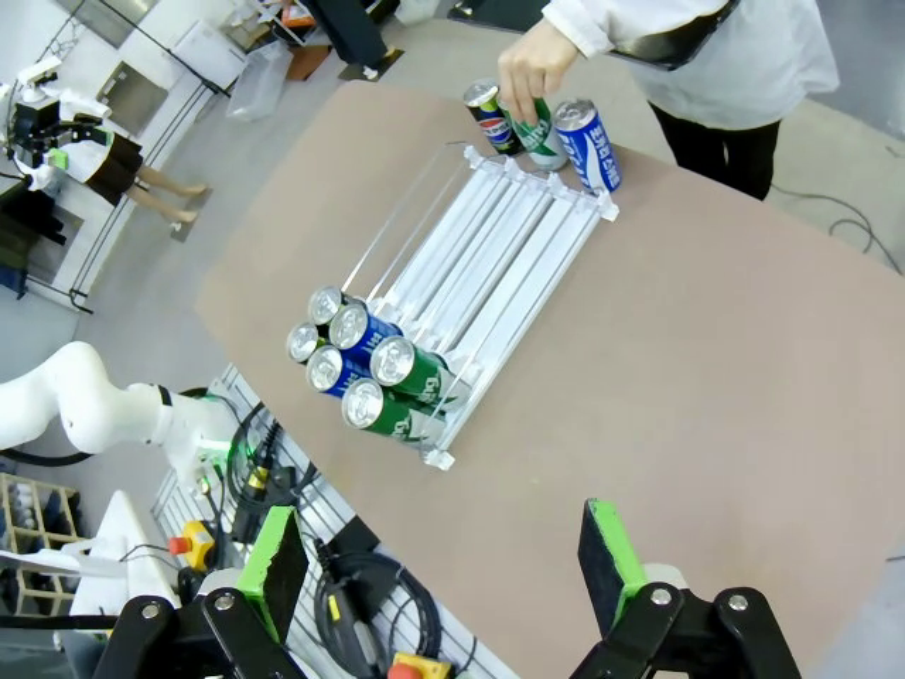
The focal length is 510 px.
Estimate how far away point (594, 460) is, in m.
0.52
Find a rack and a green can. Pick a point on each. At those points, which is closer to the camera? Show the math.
Rack: at (470, 282), depth ≈ 66.0 cm
Green can: at (416, 374), depth ≈ 50.9 cm
Depths: 50.9 < 66.0
Closer to the camera: green can
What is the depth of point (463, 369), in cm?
62.0
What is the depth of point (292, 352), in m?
0.61
